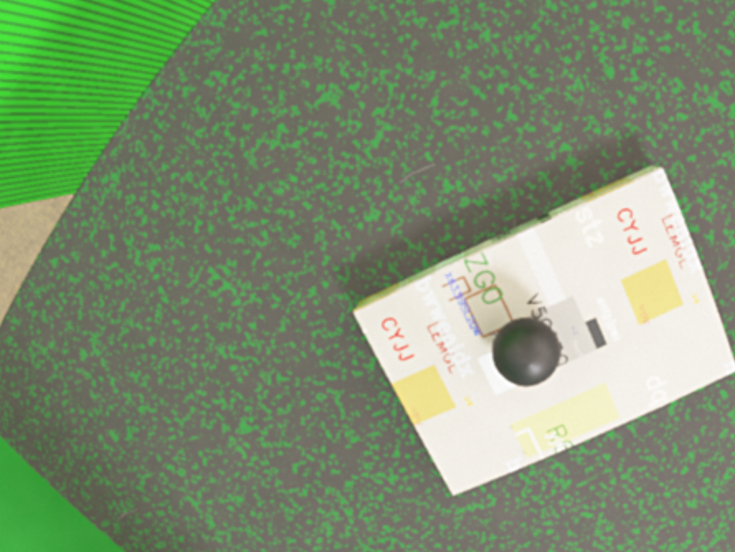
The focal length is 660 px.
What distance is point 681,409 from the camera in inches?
15.57

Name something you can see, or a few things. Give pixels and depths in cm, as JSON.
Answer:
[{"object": "book", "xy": [600, 313], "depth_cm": 36.9}, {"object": "ball", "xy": [526, 352], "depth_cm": 34.1}]

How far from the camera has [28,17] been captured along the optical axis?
21.19 inches

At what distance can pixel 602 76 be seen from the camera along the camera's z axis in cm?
36.4

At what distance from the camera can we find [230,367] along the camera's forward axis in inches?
17.27

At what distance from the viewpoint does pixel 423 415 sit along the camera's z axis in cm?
39.9

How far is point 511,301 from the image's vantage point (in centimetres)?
37.6

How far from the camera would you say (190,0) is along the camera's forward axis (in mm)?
782

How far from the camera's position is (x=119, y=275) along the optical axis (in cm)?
43.8
